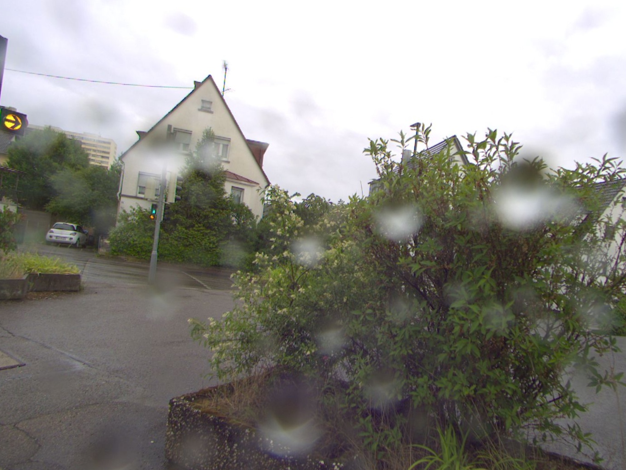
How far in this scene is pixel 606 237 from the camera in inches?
92.1

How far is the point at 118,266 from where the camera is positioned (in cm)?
1997

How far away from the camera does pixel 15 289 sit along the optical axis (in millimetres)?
7359

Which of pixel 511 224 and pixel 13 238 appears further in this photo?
pixel 13 238

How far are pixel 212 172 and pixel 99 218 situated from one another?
11229mm

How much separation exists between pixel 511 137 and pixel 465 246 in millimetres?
551

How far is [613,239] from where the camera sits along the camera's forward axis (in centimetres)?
232

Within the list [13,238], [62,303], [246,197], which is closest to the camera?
[62,303]

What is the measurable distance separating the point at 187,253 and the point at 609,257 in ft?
78.6

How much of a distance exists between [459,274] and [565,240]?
48 centimetres

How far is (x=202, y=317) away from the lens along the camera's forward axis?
7820mm

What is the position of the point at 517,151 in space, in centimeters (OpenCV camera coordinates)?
(100, -39, 215)

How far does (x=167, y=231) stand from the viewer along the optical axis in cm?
2541

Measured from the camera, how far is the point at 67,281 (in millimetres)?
8853

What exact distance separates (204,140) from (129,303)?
767 inches

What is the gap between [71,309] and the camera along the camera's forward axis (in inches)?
292

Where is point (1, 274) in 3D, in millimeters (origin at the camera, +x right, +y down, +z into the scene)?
(-4826, 606, 7419)

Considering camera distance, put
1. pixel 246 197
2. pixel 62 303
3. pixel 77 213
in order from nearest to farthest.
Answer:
1. pixel 62 303
2. pixel 246 197
3. pixel 77 213

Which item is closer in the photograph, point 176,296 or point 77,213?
point 176,296

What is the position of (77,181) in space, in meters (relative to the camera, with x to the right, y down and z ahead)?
(-15.57, -3.39, 31.66)

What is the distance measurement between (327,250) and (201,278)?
58.1 feet

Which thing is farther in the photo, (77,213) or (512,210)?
(77,213)

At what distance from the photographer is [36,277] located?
27.5 ft
